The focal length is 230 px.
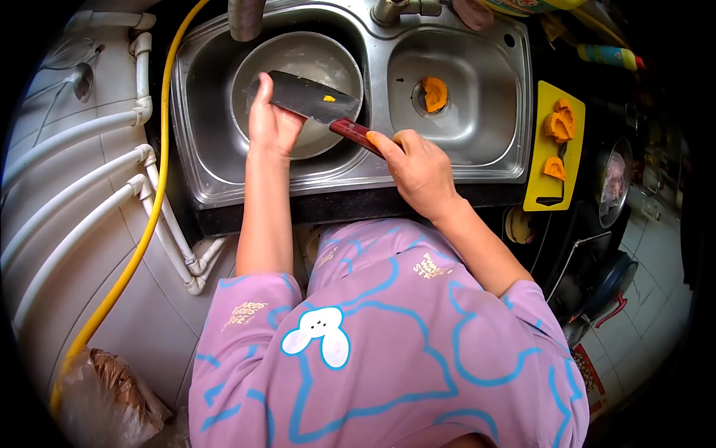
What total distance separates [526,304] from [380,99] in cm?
39.3

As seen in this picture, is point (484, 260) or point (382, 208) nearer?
point (484, 260)

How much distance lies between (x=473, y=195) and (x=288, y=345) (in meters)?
0.439

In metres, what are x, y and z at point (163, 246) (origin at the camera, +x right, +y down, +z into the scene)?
(-0.345, 0.029, 0.321)

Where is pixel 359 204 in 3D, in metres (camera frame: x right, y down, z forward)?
(0.021, -0.051, 0.434)

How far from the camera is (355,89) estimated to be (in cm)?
42.9

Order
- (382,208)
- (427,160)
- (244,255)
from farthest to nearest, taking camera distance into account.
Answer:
(382,208)
(244,255)
(427,160)

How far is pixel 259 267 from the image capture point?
311mm

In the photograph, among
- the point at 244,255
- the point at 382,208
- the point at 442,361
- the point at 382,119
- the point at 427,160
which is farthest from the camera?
the point at 382,208

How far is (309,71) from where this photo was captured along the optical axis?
0.420 meters

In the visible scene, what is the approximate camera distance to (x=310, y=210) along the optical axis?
44.2 centimetres

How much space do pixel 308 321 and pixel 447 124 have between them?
0.551m

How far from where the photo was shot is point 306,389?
13.6 cm

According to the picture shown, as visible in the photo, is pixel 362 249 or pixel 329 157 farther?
pixel 329 157

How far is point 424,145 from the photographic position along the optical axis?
10.81 inches

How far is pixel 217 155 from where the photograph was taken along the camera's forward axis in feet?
1.371

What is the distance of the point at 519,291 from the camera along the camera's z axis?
0.798 feet

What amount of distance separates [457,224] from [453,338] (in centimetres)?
17.5

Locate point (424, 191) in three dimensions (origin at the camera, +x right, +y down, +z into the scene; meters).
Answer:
(0.099, -0.052, 0.284)

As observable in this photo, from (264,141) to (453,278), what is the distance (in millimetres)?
299

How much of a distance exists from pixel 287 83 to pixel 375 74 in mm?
149

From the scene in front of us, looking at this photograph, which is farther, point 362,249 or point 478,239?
point 362,249

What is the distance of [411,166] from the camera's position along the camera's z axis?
0.881 ft
